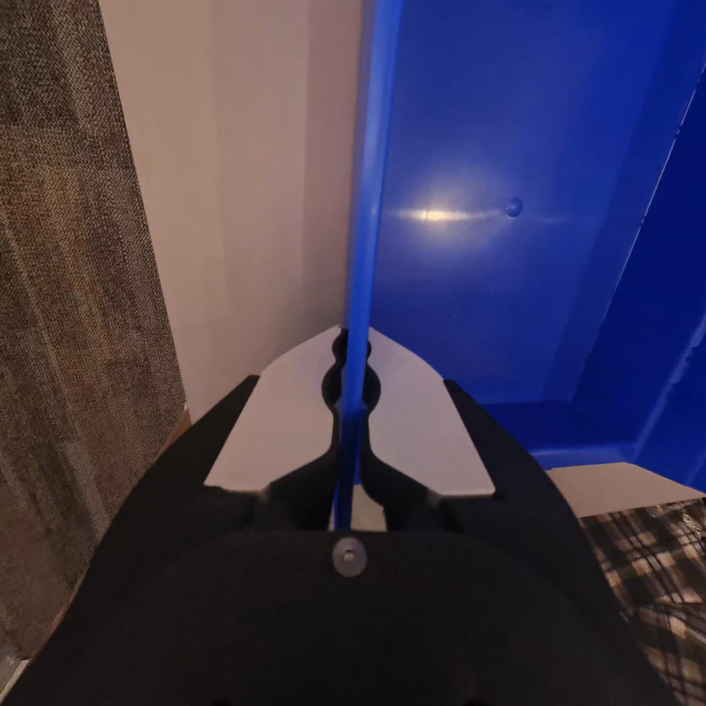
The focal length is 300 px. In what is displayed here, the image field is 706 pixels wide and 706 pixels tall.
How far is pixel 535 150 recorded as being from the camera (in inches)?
6.28

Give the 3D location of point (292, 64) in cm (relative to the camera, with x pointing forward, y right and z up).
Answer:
(13.0, -2.7, 12.6)

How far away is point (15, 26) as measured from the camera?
607 mm

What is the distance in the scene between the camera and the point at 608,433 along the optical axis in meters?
0.202

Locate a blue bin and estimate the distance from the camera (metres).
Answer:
(496, 267), 0.182 metres

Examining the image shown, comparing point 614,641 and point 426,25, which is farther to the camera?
point 426,25

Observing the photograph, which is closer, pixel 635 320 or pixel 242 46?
pixel 242 46

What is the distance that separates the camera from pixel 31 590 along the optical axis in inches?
45.92

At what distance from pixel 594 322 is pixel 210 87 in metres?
0.262

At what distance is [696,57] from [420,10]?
0.499ft

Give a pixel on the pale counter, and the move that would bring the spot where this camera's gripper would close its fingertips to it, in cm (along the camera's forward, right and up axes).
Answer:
[236,191], offset (0.1, -5.6, 6.9)

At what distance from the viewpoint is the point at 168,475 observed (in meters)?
0.065

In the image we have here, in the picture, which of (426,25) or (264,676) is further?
(426,25)

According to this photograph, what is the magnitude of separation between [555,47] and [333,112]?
4.43 inches

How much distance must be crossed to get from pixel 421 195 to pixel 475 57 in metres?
0.062

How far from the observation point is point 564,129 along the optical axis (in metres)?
0.158

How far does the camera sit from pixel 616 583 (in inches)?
14.91

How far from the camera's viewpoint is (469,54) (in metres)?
0.139

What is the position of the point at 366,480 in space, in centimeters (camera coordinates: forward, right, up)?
(7.6, 0.3, -3.3)
